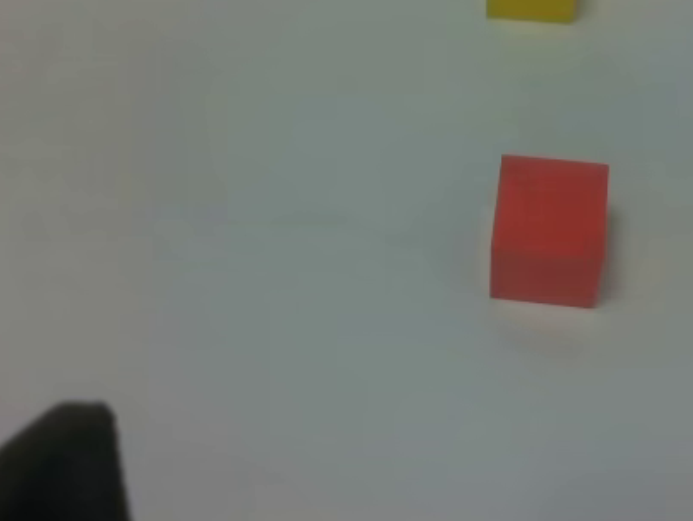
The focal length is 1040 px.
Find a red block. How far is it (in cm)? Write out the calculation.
Position in the image: (551, 201)
Edges: (543, 301), (557, 160)
Span in the image = √((557 - 543)² + (301 - 160)²) = 142 px
Actual span ≈ 5.3 cm
Depth = focal length × actual span / span in the image = 1040 × 5.3 / 142 = 38.8 cm
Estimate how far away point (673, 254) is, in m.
0.41
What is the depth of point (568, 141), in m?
0.44
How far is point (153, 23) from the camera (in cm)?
48.7
